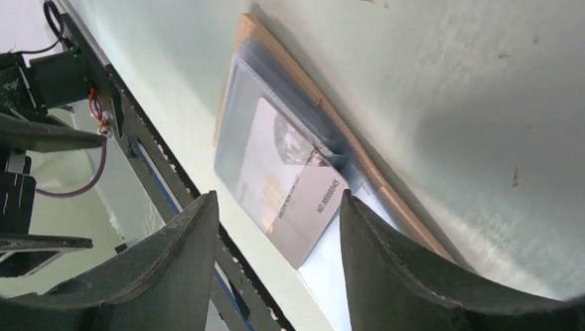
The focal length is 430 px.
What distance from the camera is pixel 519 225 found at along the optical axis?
0.405ft

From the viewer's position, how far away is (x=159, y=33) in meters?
0.304

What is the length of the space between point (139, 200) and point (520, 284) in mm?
533

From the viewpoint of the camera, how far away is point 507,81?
0.363 feet

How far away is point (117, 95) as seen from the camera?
471 mm

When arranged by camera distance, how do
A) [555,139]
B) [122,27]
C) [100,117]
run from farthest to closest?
[100,117]
[122,27]
[555,139]

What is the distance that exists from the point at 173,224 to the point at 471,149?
0.287ft

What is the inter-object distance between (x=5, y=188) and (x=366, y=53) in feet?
0.732

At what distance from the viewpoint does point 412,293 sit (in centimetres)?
7.0

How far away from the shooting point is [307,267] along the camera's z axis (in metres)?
0.216

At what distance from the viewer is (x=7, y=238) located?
201 millimetres

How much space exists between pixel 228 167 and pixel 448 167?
0.420 ft

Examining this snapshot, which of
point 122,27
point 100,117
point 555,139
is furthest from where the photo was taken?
point 100,117

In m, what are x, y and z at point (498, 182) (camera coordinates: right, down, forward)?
(0.059, 0.005, 0.124)

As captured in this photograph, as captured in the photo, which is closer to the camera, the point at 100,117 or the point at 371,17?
the point at 371,17

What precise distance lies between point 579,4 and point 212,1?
0.579ft

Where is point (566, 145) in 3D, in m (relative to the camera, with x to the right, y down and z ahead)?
(0.066, -0.005, 0.104)

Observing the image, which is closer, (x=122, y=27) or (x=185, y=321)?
(x=185, y=321)

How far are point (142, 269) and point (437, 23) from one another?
100 millimetres

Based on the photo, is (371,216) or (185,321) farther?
(371,216)

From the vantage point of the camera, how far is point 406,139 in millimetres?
147

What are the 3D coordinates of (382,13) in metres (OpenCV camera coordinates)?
(0.029, -0.048, 0.135)

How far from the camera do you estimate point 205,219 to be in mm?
121
